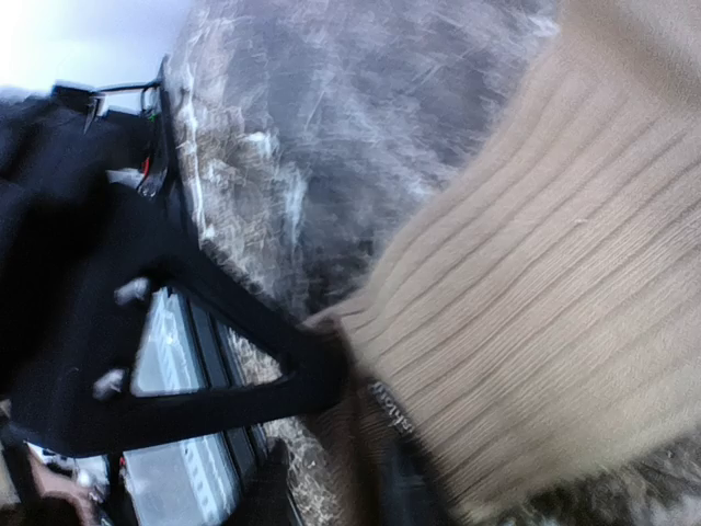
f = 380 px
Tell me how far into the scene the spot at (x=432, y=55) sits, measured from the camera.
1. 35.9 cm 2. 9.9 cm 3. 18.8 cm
2
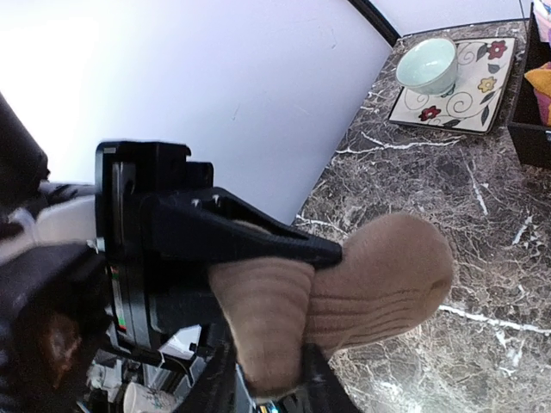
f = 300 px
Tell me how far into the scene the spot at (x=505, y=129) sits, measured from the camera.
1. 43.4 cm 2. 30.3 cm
2
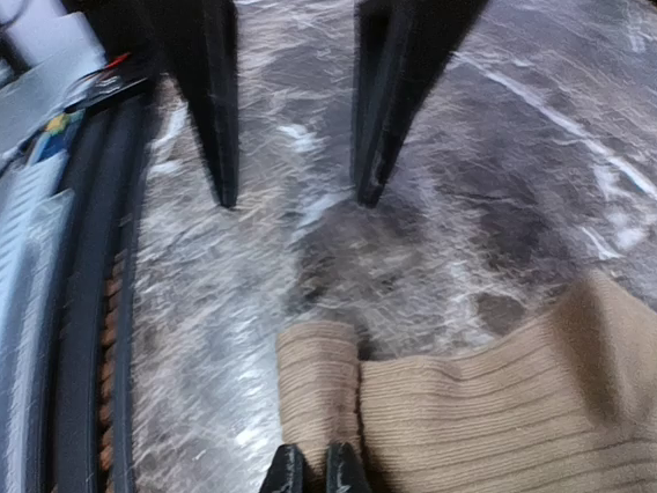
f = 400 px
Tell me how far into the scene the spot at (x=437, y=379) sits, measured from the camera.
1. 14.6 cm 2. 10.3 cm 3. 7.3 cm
2
